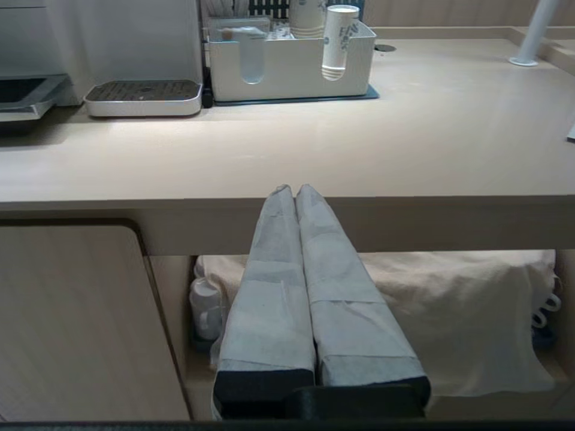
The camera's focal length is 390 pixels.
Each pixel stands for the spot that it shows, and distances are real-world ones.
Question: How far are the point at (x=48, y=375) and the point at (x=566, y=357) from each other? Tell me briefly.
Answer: Approximately 104.9 centimeters.

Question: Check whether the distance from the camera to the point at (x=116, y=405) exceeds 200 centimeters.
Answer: no

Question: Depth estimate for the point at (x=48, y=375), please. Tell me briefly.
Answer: Somewhere near 69.7 centimeters.

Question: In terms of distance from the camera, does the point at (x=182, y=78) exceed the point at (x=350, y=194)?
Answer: yes

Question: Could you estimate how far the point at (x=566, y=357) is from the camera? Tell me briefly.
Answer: 85.5 centimeters from the camera.

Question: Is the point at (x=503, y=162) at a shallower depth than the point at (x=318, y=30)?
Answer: yes

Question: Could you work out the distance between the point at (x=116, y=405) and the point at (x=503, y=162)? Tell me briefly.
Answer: 83.8 centimeters

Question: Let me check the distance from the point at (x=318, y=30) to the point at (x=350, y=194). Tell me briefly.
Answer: Approximately 34.1 centimeters.

